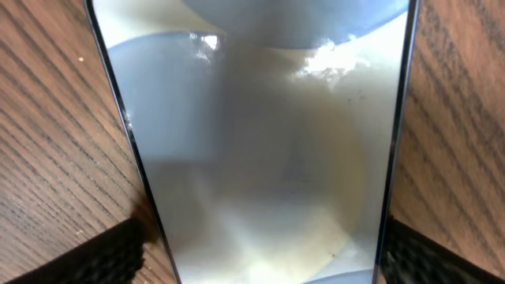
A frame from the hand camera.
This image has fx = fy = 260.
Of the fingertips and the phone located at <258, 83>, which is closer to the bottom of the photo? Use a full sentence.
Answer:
The fingertips are closer to the bottom edge than the phone located at <258, 83>.
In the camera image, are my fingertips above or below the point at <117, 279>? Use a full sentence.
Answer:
The fingertips appear above the point at <117, 279> in the camera image.
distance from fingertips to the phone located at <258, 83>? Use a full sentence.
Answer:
Measured at the fingertips, my distance to the phone located at <258, 83> is 5.5 centimeters.
